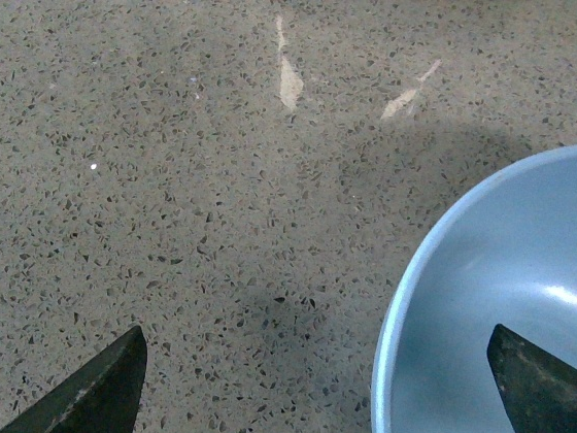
**Within 50 mm, is the end effector aimed at the blue bowl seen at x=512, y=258? (Y/N)**
N

**What is the remaining forward travel for the fingers to reach the blue bowl? Roughly is fine. Reply in plain English.**
The approach depth from the fingertips to the blue bowl is about 41 mm.

